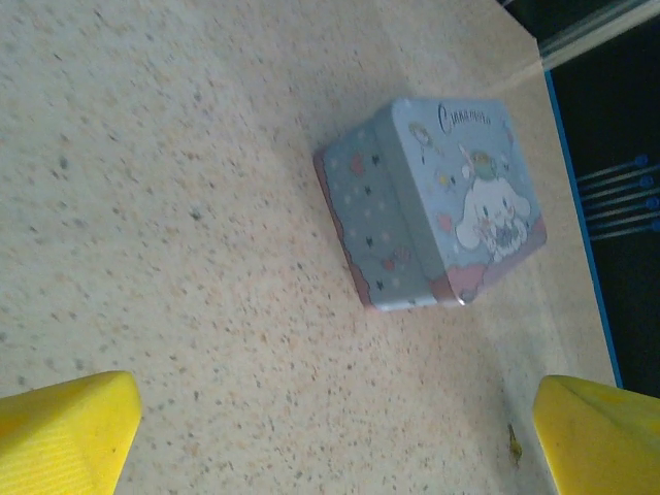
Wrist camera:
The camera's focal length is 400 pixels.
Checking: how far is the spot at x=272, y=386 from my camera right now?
22.4 centimeters
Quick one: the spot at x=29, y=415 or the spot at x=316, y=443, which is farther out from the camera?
the spot at x=316, y=443
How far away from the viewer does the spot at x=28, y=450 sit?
6.2 centimeters
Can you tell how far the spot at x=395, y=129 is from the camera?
22.9 centimeters
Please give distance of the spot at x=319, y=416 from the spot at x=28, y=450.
19.6 centimeters
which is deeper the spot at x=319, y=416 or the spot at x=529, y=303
the spot at x=529, y=303
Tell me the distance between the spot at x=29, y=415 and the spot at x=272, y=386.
16.3 centimeters
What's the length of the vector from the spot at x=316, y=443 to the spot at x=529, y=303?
33.5 centimeters
